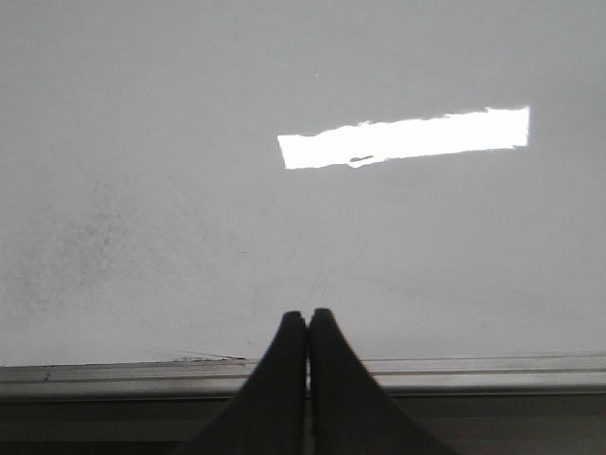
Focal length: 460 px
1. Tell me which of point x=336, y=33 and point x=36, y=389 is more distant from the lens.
point x=336, y=33
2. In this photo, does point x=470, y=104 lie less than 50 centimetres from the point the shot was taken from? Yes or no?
yes
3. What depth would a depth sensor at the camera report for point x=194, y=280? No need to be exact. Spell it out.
thirty-one centimetres
